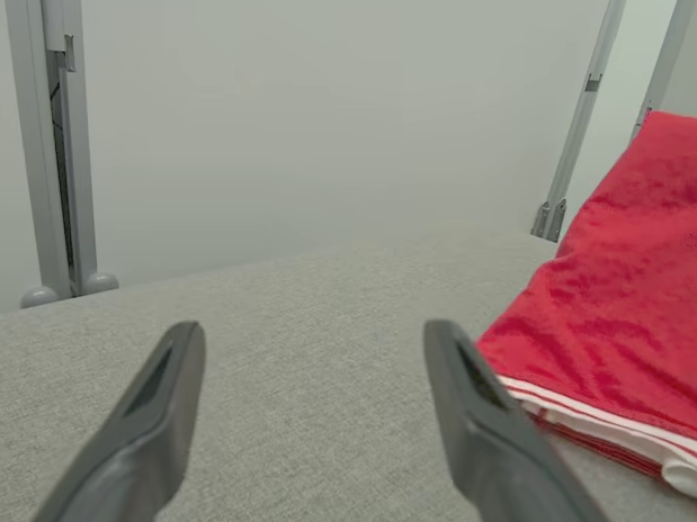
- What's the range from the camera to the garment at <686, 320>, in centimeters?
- The garment at <686, 320> is at a depth of 29.1 centimeters.
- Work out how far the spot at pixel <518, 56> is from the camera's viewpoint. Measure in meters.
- The range from the camera to the spot at pixel <518, 56> is 0.969 meters.
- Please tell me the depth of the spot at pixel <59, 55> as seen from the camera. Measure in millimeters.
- Measured from the camera, the spot at pixel <59, 55> is 538 millimeters away.
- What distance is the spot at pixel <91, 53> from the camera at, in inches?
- Along the camera's viewing axis, the spot at pixel <91, 53> is 22.0 inches out.
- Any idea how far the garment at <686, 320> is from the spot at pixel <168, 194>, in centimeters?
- The direct distance between the garment at <686, 320> and the spot at pixel <168, 194> works out to 56.5 centimeters.
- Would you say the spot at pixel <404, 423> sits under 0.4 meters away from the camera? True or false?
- true
